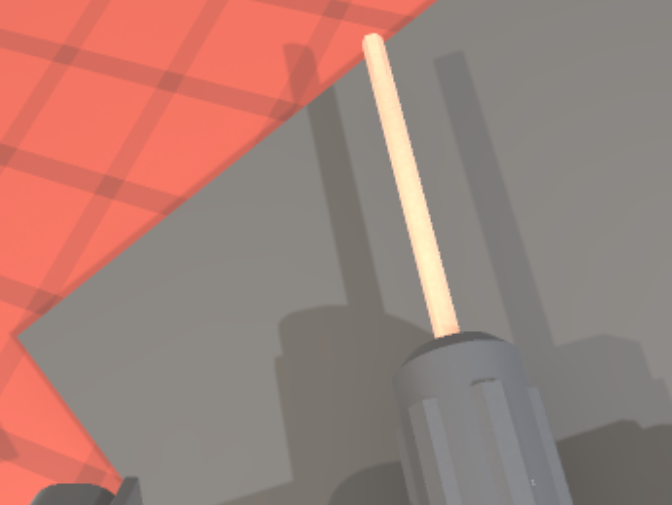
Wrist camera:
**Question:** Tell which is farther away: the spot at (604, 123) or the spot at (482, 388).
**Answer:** the spot at (604, 123)

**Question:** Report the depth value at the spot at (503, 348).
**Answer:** 5.1 inches

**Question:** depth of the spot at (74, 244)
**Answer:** 7.1 inches

